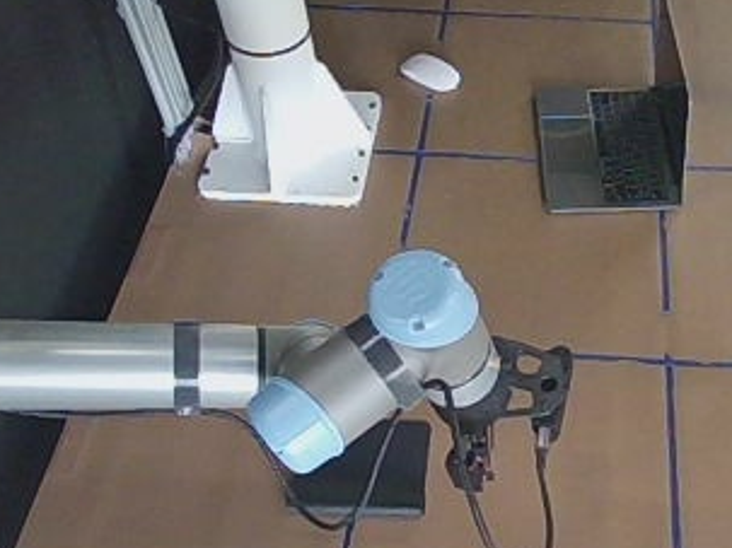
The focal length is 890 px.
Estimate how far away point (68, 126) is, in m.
1.296
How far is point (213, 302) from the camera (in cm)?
130.3
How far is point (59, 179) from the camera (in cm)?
127.9
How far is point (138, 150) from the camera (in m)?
1.548
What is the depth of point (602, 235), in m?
1.382
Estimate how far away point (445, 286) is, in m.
0.653
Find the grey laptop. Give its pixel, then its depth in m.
(626, 146), 1.495 m
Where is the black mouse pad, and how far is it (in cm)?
(399, 481), 112.7 cm
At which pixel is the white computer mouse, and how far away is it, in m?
(436, 73), 1.567 m
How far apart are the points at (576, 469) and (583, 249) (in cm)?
38.1
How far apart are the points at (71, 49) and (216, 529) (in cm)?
73.3
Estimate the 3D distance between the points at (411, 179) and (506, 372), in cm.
75.4
